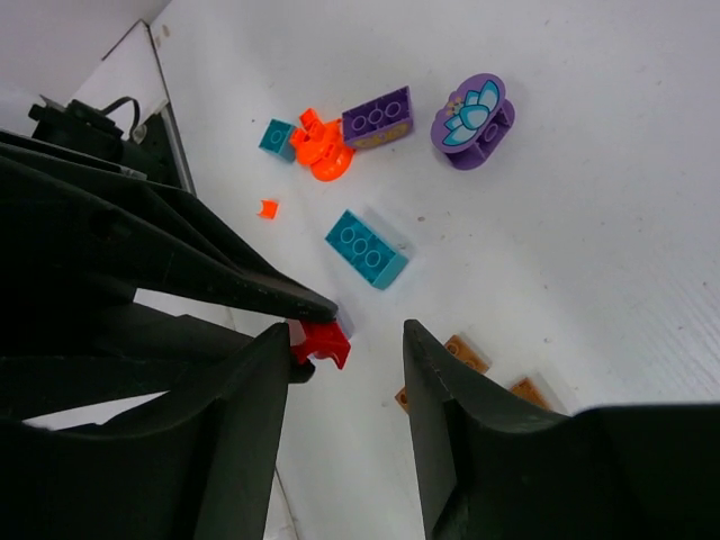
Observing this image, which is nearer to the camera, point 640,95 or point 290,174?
point 640,95

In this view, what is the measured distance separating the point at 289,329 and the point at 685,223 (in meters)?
0.242

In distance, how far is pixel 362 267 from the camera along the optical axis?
343mm

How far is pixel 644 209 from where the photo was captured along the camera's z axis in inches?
10.67

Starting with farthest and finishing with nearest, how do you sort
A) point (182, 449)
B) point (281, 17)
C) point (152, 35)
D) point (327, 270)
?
point (152, 35) → point (281, 17) → point (327, 270) → point (182, 449)

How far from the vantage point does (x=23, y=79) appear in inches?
26.02

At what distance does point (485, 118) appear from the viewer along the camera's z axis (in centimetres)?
30.4

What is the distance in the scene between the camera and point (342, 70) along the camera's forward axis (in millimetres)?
426

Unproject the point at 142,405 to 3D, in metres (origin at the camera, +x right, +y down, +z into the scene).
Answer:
(-0.040, 0.024, 0.081)

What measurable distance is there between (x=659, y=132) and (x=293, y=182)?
29.5cm

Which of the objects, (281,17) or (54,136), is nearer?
(54,136)

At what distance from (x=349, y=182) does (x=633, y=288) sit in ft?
0.768

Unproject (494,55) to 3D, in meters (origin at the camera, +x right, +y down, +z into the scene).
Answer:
(0.104, -0.171, 0.346)

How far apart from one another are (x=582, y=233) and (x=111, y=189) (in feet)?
0.871

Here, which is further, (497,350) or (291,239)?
(291,239)

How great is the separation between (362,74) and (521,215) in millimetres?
209

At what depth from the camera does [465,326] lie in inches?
12.29

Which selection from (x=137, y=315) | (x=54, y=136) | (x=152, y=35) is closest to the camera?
(x=137, y=315)

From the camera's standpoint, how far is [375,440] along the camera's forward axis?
12.90 inches

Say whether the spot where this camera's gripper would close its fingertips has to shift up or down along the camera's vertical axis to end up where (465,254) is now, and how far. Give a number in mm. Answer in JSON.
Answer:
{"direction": "up", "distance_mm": 33}

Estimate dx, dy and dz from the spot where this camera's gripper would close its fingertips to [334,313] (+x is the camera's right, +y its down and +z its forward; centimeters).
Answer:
(-0.5, -0.4, 1.6)

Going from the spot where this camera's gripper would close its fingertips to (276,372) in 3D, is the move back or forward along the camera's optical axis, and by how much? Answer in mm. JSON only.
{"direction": "back", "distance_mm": 21}

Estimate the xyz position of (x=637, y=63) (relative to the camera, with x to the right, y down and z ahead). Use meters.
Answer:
(0.182, -0.139, 0.291)

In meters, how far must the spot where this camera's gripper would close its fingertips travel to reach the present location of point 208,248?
0.055

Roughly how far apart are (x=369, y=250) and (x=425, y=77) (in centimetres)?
16.0

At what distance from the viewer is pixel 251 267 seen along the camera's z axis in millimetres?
167

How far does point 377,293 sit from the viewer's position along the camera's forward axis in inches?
13.92
